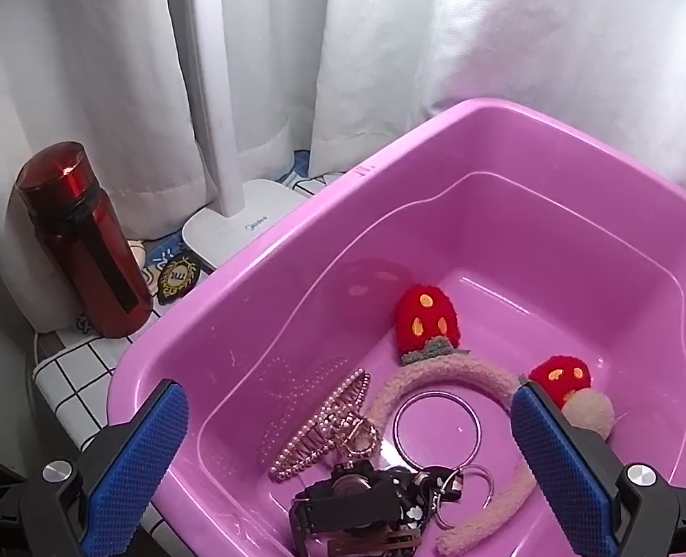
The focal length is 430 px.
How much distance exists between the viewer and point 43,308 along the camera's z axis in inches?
13.42

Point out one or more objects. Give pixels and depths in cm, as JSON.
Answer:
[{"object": "glossy pink plastic tub", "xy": [489, 128], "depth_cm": 31.4}]

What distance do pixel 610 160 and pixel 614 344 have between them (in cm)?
17.8

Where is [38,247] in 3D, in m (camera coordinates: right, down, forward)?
(-0.259, -0.024, 0.294)

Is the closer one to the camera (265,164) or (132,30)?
(132,30)

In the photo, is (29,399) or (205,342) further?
(29,399)

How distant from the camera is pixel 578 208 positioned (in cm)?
31.2

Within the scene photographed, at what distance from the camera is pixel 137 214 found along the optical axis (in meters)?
0.425

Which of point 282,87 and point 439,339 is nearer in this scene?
point 439,339

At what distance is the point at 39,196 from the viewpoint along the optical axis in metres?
0.250

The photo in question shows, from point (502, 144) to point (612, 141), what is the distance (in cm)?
11.6

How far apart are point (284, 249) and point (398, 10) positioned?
306 mm

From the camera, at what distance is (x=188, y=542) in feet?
0.372

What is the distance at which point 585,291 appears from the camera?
343 mm

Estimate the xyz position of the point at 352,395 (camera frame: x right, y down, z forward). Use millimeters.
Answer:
(7, 93, 330)

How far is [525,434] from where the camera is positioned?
0.100 m

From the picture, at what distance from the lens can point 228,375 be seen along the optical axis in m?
0.207

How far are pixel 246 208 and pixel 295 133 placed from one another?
131 mm
